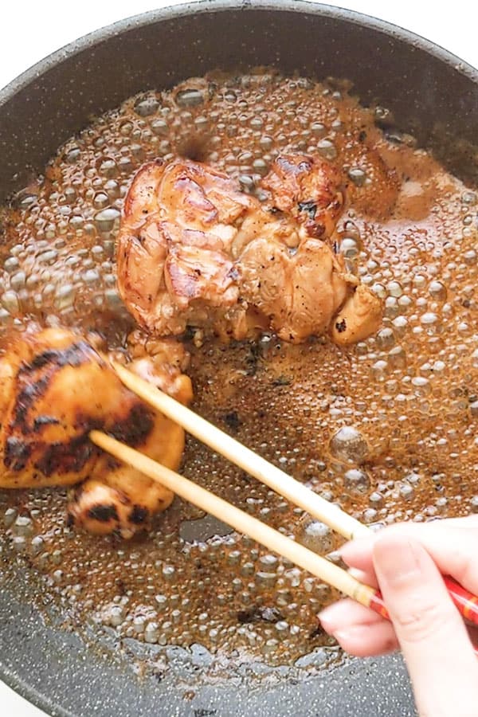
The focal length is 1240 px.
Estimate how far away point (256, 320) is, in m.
0.589
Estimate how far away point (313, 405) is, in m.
0.601
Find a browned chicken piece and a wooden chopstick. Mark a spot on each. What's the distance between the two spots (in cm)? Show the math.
Browned chicken piece: pixel (233, 250), depth ~ 57.4 cm
Wooden chopstick: pixel (238, 519), depth ~ 52.2 cm
Gap in the image plane ~ 11.7 cm
Depth gap = 57.4 - 52.2 = 5.2 cm
Straight-line distance = sqrt(gap in the image plane**2 + depth gap**2) = sqrt(11.7**2 + 5.2**2) = 12.8 cm
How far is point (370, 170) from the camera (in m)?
0.612
